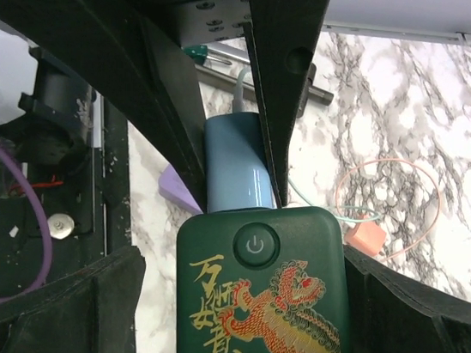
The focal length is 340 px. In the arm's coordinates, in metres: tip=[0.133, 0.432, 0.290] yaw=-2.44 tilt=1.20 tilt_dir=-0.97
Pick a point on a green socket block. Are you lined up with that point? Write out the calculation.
Green socket block: at (263, 305)
Going straight down, the gripper lands at: (236, 252)
Error right in the image ≈ 0.000 m
Error up in the image ≈ -0.023 m
Image right, in the arm's axes = (cos(yaw), sin(yaw)) = (cos(-2.44), sin(-2.44)) = (-0.764, -0.645)
Image up, in the arm's axes = (-sin(yaw), cos(yaw)) = (0.645, -0.764)
Move = error right * image right + error up * image up = 0.000 * (-0.764, -0.645) + (-0.023) * (0.645, -0.764) = (-0.015, 0.018) m
Goal = tip + move = (0.133, 0.432) + (-0.015, 0.018) = (0.118, 0.450) m
Distance to move = sqrt((-0.015)^2 + 0.018^2) = 0.023 m
Lined up (within 0.02 m)? 0.023 >= 0.02, so no
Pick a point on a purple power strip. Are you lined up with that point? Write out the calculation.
Purple power strip: at (172, 189)
Going straight down, the gripper lands at: (236, 252)
Error right in the image ≈ -0.026 m
Error up in the image ≈ 0.119 m
Image right, in the arm's axes = (cos(yaw), sin(yaw)) = (cos(-2.44), sin(-2.44)) = (-0.764, -0.645)
Image up, in the arm's axes = (-sin(yaw), cos(yaw)) = (0.645, -0.764)
Move = error right * image right + error up * image up = -0.026 * (-0.764, -0.645) + 0.119 * (0.645, -0.764) = (0.097, -0.074) m
Goal = tip + move = (0.133, 0.432) + (0.097, -0.074) = (0.230, 0.358) m
Distance to move = sqrt(0.097^2 + (-0.074)^2) = 0.122 m
Lined up (within 0.02 m)? 0.122 >= 0.02, so no
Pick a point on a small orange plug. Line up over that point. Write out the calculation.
Small orange plug: at (366, 236)
Going straight down, the gripper lands at: (236, 252)
Error right in the image ≈ 0.231 m
Error up in the image ≈ 0.074 m
Image right, in the arm's axes = (cos(yaw), sin(yaw)) = (cos(-2.44), sin(-2.44)) = (-0.764, -0.645)
Image up, in the arm's axes = (-sin(yaw), cos(yaw)) = (0.645, -0.764)
Move = error right * image right + error up * image up = 0.231 * (-0.764, -0.645) + 0.074 * (0.645, -0.764) = (-0.129, -0.206) m
Goal = tip + move = (0.133, 0.432) + (-0.129, -0.206) = (0.004, 0.226) m
Distance to move = sqrt((-0.129)^2 + (-0.206)^2) = 0.243 m
Lined up to begin with (within 0.02 m)? 0.243 >= 0.02, so no
